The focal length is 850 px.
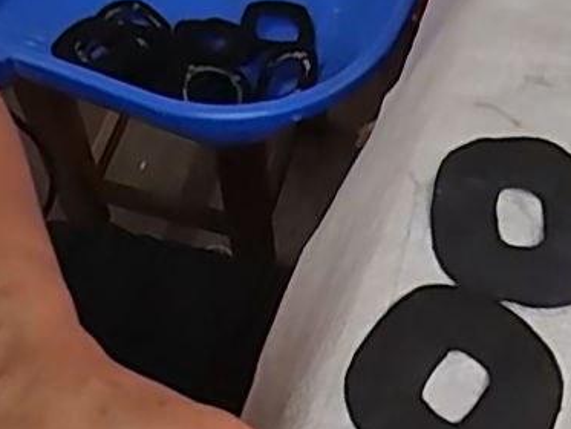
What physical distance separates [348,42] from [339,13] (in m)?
0.028

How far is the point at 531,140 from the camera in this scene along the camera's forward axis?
39.5 cm

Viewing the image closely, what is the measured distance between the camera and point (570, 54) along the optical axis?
423 mm

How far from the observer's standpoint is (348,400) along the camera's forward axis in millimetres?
334

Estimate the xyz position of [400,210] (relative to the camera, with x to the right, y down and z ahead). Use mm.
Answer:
(51, -2, 380)

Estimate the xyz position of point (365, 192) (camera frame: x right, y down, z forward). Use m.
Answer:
(0.037, -0.010, 0.399)

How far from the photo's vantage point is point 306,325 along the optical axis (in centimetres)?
37.4

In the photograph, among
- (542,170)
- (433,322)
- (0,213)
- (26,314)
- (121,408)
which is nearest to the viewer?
(121,408)

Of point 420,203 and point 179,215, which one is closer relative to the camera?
point 420,203

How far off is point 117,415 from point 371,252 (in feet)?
0.579

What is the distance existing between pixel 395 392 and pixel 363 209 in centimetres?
9.3

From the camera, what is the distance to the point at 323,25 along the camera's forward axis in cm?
76.9

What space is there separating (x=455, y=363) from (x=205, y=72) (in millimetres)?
391

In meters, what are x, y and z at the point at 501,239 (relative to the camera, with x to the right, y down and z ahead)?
(0.094, 0.011, 0.370)

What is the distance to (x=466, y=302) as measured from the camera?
14.06 inches

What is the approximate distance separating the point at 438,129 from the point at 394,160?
25mm

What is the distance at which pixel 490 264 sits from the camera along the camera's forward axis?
36.4cm

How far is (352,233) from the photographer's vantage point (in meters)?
0.391

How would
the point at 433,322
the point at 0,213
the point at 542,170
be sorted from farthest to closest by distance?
the point at 542,170 > the point at 433,322 > the point at 0,213

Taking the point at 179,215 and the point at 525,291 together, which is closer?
the point at 525,291

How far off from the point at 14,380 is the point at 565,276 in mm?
234

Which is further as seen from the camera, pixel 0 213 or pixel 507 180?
pixel 507 180

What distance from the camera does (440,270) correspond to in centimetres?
36.2
